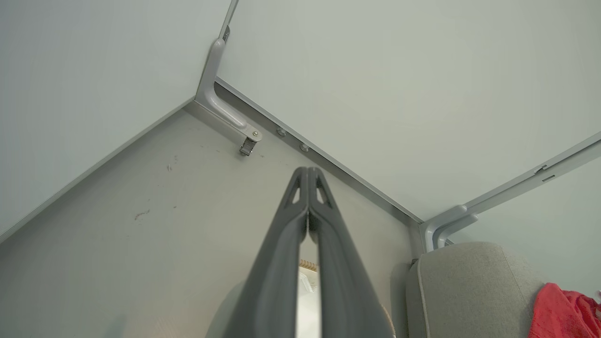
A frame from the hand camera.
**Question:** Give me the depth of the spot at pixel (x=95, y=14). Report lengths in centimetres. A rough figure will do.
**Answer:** 21 cm

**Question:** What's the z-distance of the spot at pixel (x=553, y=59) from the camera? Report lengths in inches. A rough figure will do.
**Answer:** 18 in

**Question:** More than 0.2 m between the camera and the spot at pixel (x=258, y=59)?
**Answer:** Yes

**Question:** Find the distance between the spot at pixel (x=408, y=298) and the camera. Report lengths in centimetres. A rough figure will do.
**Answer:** 61 cm

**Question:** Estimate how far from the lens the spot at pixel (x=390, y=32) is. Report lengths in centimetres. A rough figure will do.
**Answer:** 50 cm

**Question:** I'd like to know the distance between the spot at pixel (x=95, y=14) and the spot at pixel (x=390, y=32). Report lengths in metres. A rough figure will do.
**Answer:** 0.51 m

